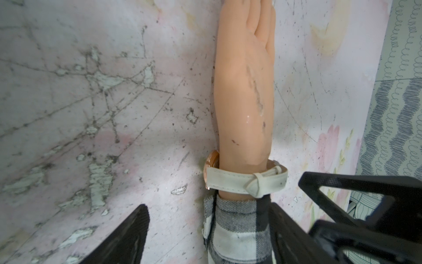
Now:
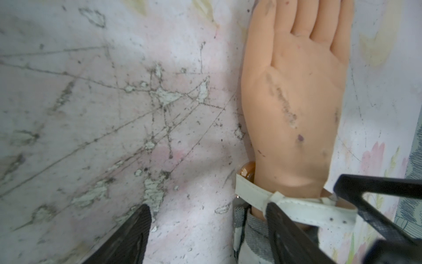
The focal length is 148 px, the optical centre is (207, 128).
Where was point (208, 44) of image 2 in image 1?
[150, 29]
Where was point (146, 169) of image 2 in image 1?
[89, 153]
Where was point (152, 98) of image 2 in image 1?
[89, 82]
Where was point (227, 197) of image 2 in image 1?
[184, 178]
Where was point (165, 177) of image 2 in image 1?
[112, 161]
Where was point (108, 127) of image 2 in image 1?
[40, 112]
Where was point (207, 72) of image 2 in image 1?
[151, 57]
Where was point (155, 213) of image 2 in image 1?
[104, 197]
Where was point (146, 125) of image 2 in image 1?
[86, 109]
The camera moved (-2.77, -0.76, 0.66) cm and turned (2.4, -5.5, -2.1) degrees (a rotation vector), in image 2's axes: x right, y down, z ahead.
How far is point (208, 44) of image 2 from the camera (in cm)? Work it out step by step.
Same point in image 1: (150, 29)
Lens distortion: small, but non-square pixels can throw off triangulation
Estimated depth ~ 10.2 cm
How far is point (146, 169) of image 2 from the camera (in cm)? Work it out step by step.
Same point in image 1: (89, 153)
Lens distortion: small
Without the rotation = (89, 153) rotated by (-2.4, 5.5, 2.1) degrees = (109, 154)
Disparity in x = 109 - 146 = -37 px
Pixels from centre = 109 - 207 = -98 px
Depth = (focal length * move right - pixels from centre * move ahead) / disparity = (148 * (-2.77) - (-98) * 0.66) / (-37) = (-409.96 - (-64.68)) / (-37) = -345.28 / (-37) = 9.3 cm
